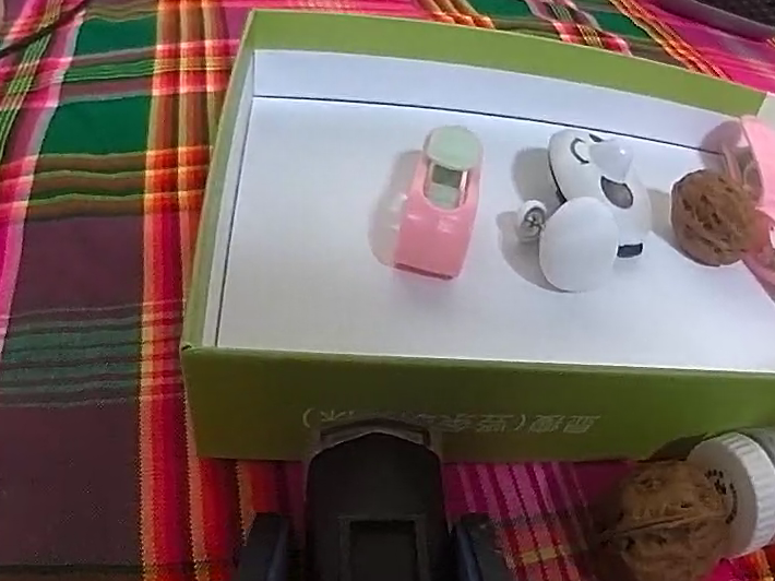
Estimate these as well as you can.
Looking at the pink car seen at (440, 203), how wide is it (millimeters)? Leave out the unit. 18
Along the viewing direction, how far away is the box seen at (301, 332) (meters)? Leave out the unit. 0.161
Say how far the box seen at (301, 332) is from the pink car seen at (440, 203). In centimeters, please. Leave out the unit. 4.8
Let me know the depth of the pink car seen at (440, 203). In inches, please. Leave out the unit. 6.6
